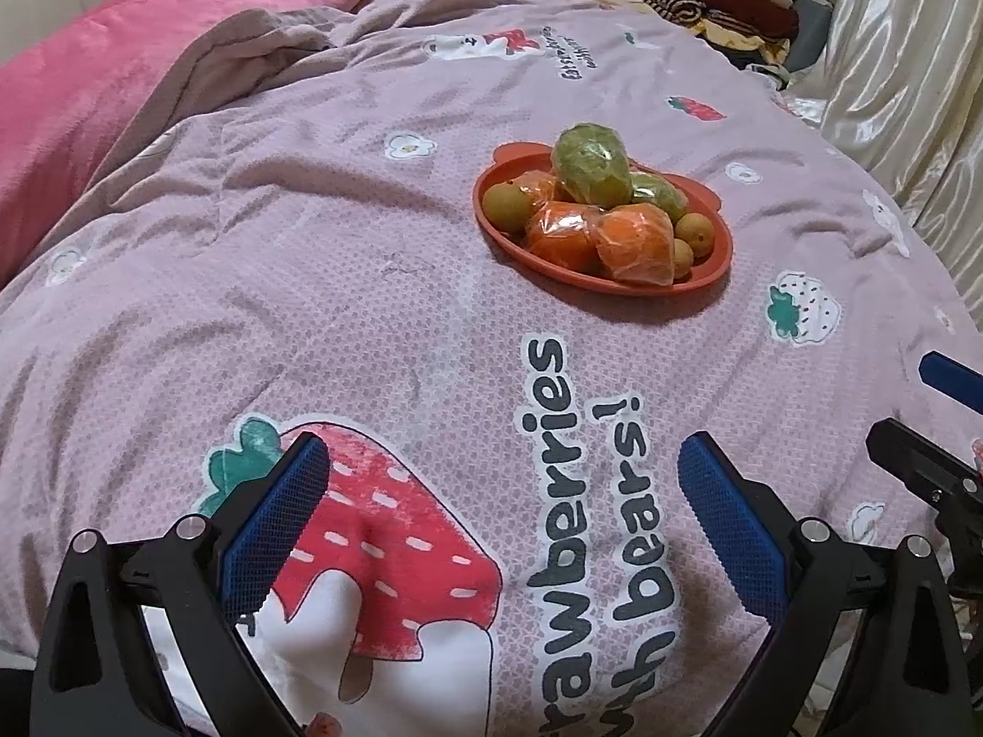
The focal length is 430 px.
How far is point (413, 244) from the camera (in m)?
0.225
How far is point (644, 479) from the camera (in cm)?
16.5
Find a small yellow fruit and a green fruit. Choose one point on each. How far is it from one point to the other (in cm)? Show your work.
Small yellow fruit: pixel (695, 231), depth ≈ 23.4 cm
Green fruit: pixel (507, 206), depth ≈ 22.1 cm
Difference in the image plane ≈ 11.2 cm
Depth difference = 23.4 − 22.1 = 1.3 cm
Straight-line distance = √(difference in the image plane² + depth difference²) = √(11.2² + 1.3²) = 11.3 cm
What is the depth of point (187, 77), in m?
0.249
